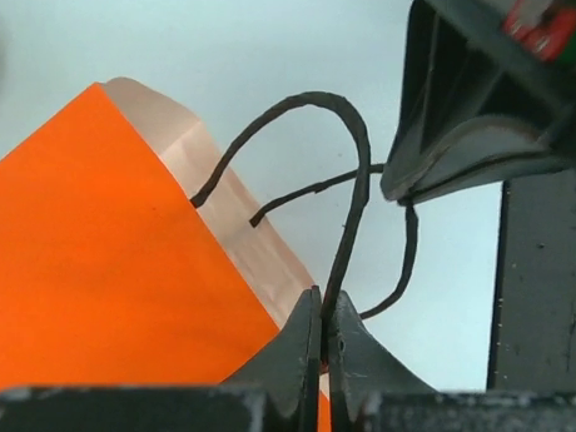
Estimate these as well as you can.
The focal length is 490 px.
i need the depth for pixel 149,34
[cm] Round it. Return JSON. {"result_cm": 39}
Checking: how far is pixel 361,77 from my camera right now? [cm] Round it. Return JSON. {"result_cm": 40}
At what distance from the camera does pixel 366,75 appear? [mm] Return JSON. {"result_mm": 398}
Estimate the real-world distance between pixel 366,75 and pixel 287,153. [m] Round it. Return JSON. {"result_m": 0.09}
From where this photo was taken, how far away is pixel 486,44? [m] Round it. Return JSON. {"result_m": 0.11}
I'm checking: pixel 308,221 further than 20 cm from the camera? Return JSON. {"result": true}
